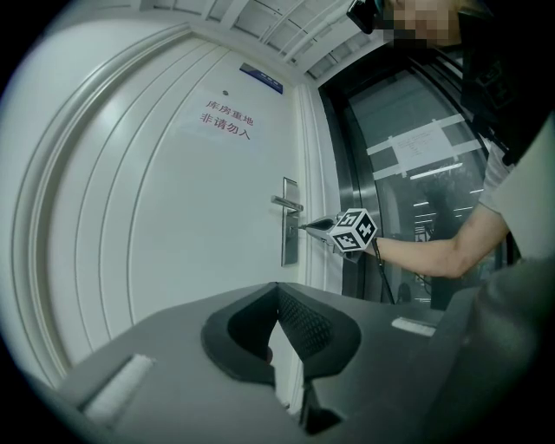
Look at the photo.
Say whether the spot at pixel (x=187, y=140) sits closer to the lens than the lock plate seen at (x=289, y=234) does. yes
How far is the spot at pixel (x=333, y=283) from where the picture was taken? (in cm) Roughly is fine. 54 cm
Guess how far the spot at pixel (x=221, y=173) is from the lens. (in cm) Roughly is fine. 35 cm
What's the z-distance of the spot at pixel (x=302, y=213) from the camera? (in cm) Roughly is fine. 50 cm
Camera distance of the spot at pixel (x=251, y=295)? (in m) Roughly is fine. 0.08 m
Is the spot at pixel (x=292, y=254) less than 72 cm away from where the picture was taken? yes
